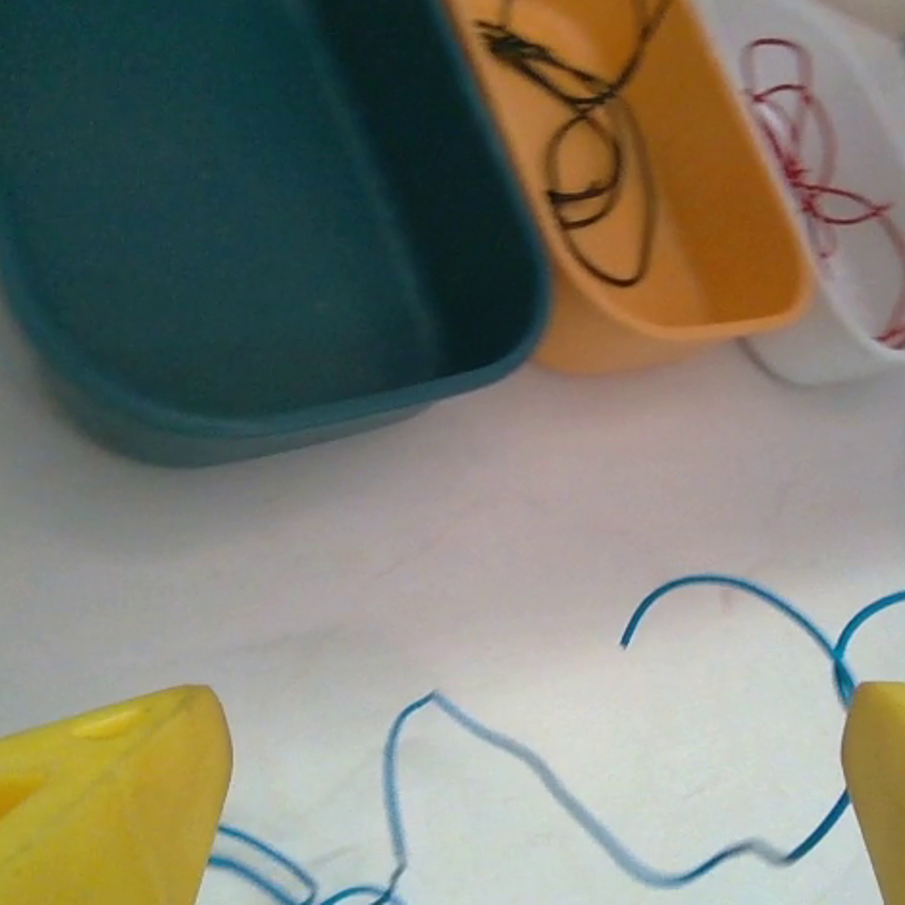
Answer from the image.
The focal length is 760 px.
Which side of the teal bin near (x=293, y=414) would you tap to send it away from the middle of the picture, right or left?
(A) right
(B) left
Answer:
A
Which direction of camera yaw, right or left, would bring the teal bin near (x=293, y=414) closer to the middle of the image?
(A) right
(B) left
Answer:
B
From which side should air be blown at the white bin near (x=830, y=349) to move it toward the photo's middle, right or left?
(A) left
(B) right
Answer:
B
